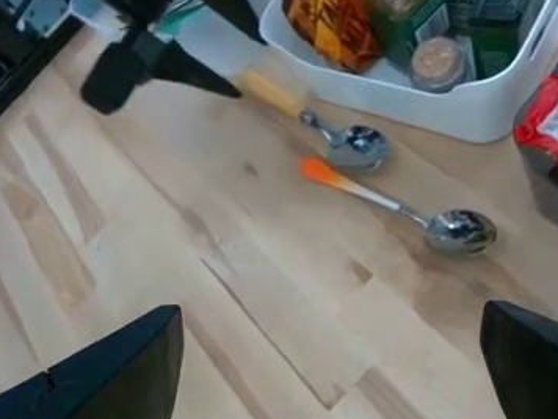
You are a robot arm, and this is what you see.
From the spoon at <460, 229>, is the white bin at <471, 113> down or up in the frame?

Up

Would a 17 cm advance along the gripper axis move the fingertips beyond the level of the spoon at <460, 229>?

No

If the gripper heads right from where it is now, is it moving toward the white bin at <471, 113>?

Yes

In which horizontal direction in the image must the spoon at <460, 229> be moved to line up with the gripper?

Left

